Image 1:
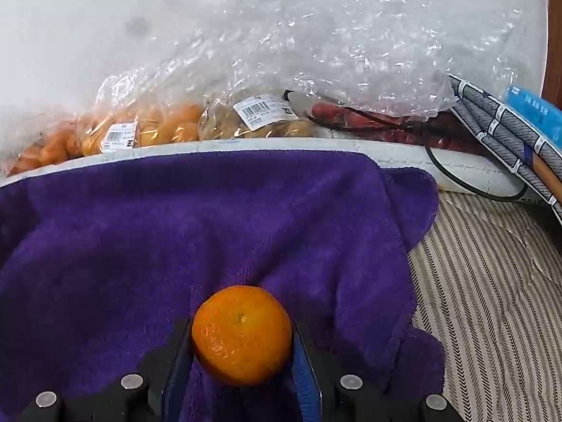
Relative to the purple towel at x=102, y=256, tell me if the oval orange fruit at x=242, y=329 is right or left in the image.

right

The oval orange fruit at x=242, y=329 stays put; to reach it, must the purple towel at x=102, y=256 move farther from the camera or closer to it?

closer

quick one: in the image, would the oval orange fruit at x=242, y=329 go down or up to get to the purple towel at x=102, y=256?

up

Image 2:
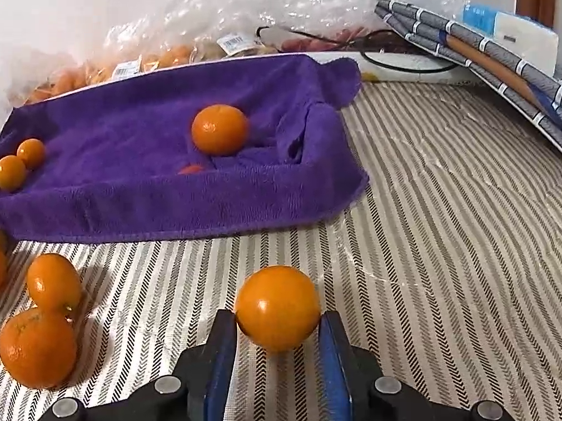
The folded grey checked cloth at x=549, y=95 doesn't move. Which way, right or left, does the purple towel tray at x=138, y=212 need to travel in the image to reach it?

right

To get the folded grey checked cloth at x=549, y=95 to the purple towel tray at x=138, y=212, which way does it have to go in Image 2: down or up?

down

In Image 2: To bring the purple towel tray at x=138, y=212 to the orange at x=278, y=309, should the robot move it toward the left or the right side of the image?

right

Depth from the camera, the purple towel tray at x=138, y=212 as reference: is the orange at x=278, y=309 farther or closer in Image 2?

closer

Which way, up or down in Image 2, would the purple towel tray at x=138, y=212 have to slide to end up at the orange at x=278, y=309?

down

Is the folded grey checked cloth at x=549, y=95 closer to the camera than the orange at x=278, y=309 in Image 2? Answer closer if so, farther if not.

farther

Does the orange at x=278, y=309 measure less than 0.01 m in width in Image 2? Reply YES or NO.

NO

